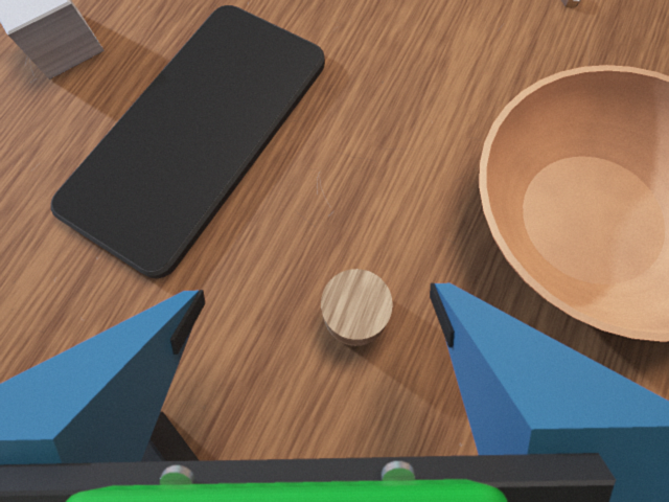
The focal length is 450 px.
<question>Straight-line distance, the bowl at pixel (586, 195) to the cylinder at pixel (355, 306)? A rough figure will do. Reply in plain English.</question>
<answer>Straight line: 128 mm.</answer>
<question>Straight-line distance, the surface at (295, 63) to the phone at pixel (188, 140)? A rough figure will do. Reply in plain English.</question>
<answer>Straight line: 70 mm.</answer>
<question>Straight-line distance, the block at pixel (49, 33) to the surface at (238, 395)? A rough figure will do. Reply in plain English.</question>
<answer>Straight line: 207 mm.</answer>
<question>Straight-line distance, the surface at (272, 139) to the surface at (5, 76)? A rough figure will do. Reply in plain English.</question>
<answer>Straight line: 159 mm.</answer>
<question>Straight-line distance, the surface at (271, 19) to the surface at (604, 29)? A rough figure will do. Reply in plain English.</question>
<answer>Straight line: 189 mm.</answer>
